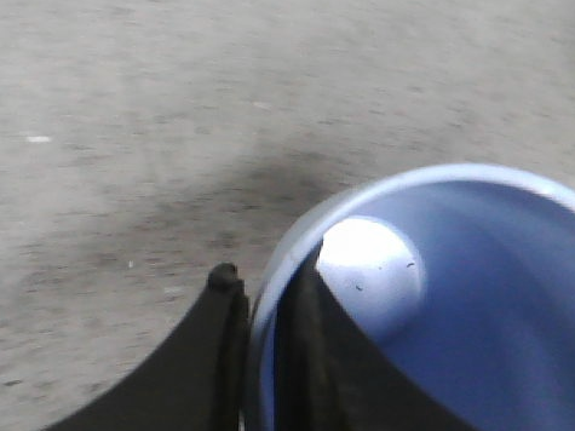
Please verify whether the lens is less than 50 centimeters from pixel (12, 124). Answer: yes
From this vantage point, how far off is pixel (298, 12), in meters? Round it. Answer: 0.28 meters
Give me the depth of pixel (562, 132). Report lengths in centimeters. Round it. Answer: 28 centimeters
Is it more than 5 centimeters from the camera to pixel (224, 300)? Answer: yes
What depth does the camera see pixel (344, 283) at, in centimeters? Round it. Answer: 20 centimeters
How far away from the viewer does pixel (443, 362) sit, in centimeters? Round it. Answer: 17 centimeters
